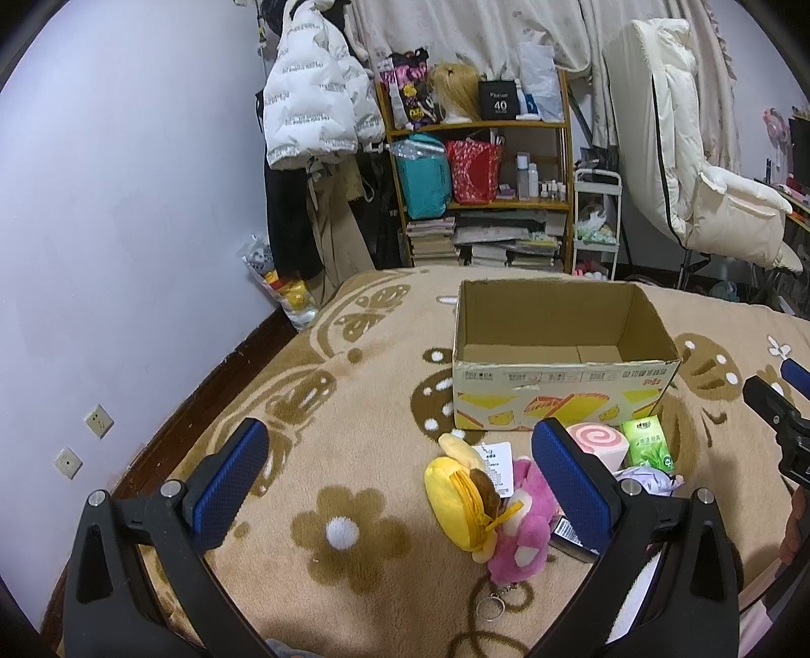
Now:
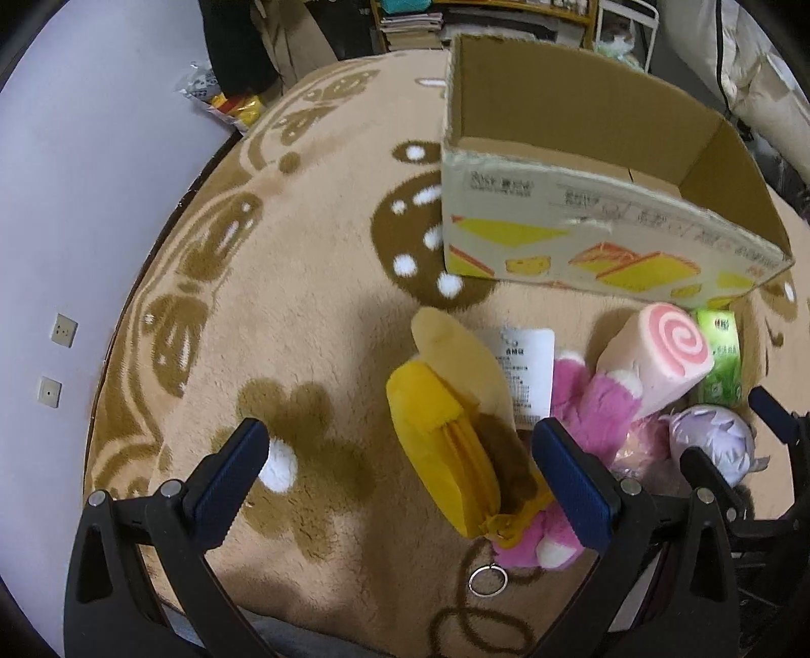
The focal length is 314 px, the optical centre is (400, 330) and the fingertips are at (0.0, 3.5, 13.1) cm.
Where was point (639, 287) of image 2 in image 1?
[574, 421]
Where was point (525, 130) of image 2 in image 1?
[504, 336]
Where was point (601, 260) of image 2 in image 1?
[541, 407]
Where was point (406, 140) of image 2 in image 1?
[431, 347]
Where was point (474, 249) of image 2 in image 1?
[470, 411]
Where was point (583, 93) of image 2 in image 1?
[537, 307]
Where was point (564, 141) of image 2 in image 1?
[530, 341]
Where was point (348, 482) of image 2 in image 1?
[393, 541]
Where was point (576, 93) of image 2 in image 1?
[533, 308]
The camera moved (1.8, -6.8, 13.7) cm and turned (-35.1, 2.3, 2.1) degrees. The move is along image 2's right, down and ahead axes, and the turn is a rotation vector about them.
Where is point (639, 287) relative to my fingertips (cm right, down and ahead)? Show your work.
Match in image 1: (574, 421)
Lens distortion: too large to triangulate
Depth by eye ≈ 16.3 cm
Right of the camera ≈ 15.9 cm
Down from the camera ≈ -2.9 cm
Offset = (right, down, depth) − fingertips = (15.9, -2.9, 16.3) − (0.0, 3.5, 13.1) = (15.9, -6.4, 3.2) cm
Between the fingers? no
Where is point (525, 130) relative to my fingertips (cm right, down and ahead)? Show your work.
Match in image 1: (504, 336)
Lens distortion: too large to triangulate
Depth by eye ≈ 21.0 cm
Right of the camera ≈ 10.6 cm
Down from the camera ≈ -16.9 cm
Offset = (right, down, depth) − fingertips = (10.6, -16.9, 21.0) − (0.0, 3.5, 13.1) = (10.6, -20.4, 7.9) cm
Between the fingers? no
